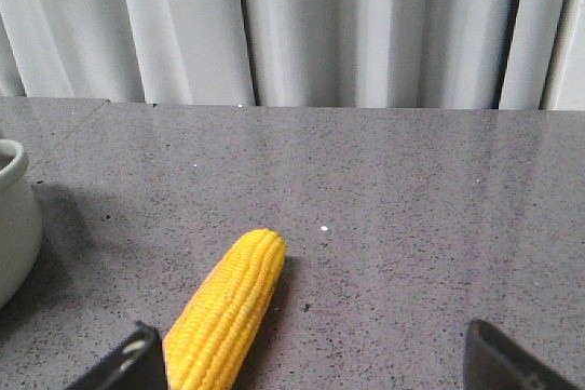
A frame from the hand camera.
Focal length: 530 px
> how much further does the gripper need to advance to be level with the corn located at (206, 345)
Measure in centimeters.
Roughly 16.8 cm
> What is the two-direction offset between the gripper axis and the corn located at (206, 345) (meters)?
Left by 0.061 m, down by 0.110 m
